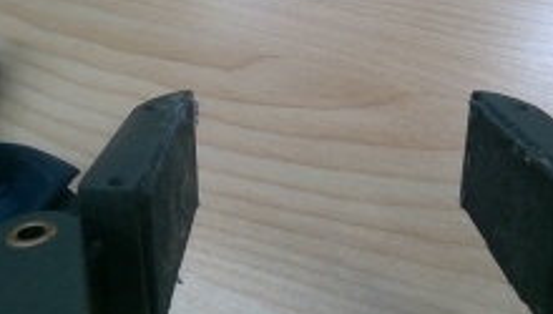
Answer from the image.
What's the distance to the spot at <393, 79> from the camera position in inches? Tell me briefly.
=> Depth: 7.2 in.
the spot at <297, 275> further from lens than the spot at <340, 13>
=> nope
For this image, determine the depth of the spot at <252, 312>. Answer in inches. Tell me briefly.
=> 5.3 in or so.
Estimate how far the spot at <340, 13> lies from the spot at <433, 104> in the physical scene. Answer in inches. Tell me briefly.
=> My estimate is 2.3 in.
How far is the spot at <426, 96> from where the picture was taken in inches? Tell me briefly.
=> Around 6.9 in.
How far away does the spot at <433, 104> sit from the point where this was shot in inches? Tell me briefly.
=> It's about 6.8 in away.
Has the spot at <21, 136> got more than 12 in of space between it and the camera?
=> nope
